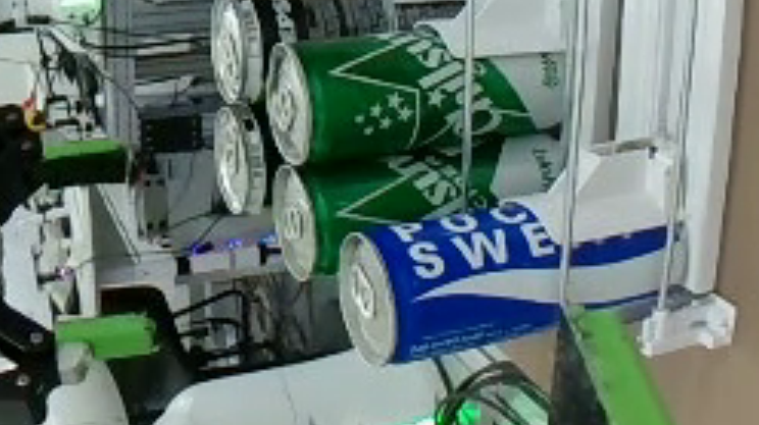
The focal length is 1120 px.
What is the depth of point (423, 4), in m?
0.54
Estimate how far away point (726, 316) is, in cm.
41.5
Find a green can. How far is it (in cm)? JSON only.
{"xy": [374, 96], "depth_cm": 46.1}
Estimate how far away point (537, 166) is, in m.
0.50
